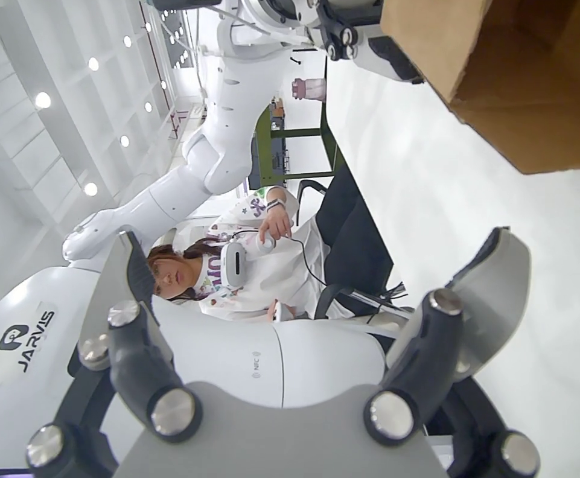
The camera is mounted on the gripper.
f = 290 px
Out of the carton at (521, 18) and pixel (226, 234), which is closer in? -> the carton at (521, 18)
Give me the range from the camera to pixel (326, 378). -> 436 millimetres
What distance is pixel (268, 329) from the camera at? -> 502 millimetres
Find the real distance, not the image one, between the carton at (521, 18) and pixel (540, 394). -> 227 millimetres
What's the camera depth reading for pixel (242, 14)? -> 250 millimetres
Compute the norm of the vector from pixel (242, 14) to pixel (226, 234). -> 806 millimetres
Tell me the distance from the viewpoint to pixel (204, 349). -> 442 millimetres
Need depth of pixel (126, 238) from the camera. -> 108 millimetres
